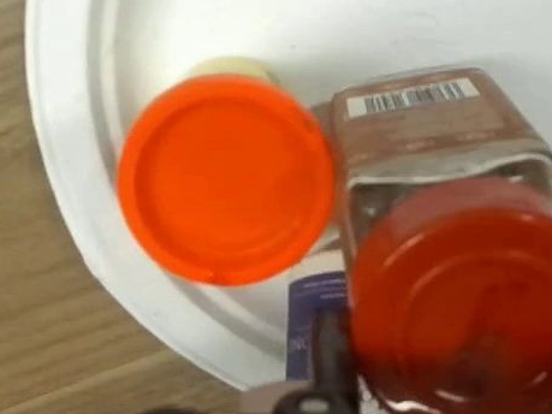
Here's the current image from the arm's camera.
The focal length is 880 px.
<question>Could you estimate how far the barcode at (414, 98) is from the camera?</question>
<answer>about 0.217 metres</answer>
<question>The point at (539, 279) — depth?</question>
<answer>about 0.143 metres</answer>
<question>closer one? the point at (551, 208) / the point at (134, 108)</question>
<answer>the point at (551, 208)</answer>
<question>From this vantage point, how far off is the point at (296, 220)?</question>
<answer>about 0.195 metres</answer>
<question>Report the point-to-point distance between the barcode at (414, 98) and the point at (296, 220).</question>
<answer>about 0.047 metres</answer>
